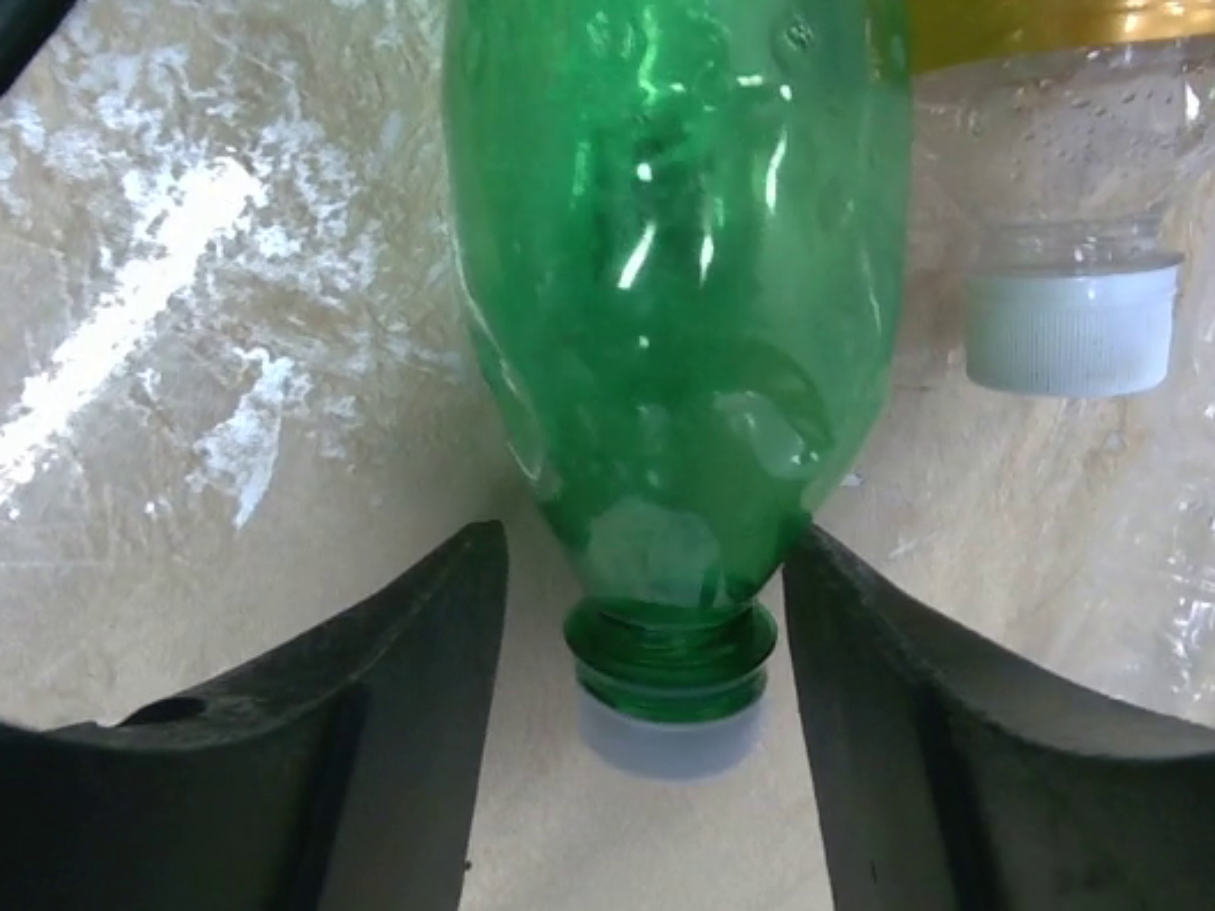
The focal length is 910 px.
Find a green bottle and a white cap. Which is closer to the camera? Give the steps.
Green bottle: at (679, 132), depth ~ 9.9 cm
White cap: at (1048, 332), depth ~ 13.2 cm
Comparison: 9.9 < 13.2
Answer: green bottle
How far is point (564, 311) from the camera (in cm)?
10.7
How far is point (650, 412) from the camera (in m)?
0.111
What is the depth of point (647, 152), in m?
0.099
